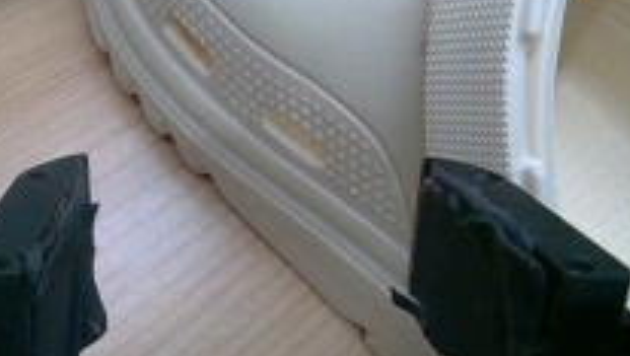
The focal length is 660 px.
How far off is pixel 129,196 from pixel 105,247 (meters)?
0.017 meters
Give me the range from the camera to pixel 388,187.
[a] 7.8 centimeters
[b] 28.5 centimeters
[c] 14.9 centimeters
[c]
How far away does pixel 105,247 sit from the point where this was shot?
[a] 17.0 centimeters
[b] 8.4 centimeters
[a]
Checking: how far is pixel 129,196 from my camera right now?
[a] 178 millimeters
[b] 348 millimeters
[a]
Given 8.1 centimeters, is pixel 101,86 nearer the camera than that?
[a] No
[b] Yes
[a]
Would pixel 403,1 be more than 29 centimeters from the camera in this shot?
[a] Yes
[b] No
[b]
